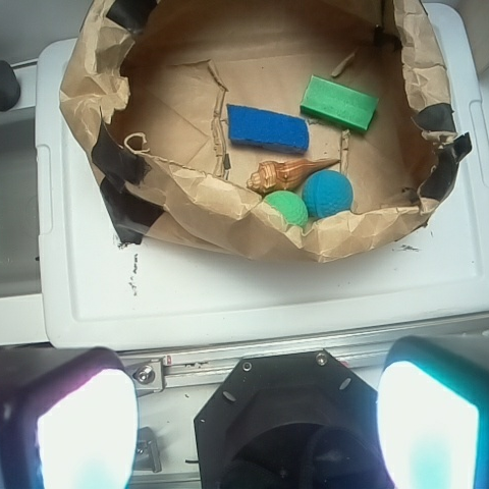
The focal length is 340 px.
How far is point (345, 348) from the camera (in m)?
0.287
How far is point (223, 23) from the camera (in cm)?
30.0
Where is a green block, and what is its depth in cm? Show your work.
Pixel: (328, 101)
Edges: (304, 93), (372, 116)
Apparent span = sqrt((372 - 304)**2 + (116 - 93)**2) = 72 px
True span ~ 6.2 cm
Depth = focal length * true span / apparent span = 340 * 6.2 / 72 = 29.3 cm
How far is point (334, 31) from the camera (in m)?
0.307
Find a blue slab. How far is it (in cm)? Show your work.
Pixel: (274, 131)
Edges: (228, 123), (308, 136)
Apparent span = sqrt((308 - 228)**2 + (136 - 123)**2) = 81 px
True span ~ 6.9 cm
Depth = focal length * true span / apparent span = 340 * 6.9 / 81 = 29.0 cm
